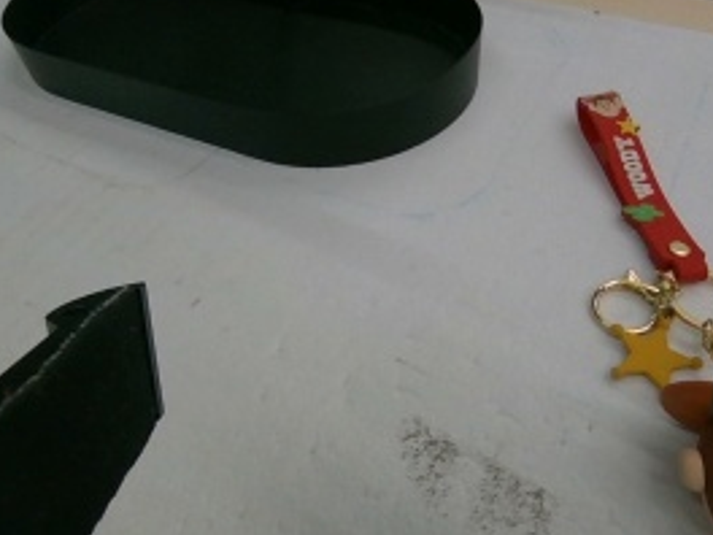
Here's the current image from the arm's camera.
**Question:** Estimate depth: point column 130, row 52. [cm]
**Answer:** 36.3 cm

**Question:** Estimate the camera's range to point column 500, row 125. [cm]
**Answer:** 28.4 cm

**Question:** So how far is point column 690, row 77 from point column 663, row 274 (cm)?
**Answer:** 14.4 cm

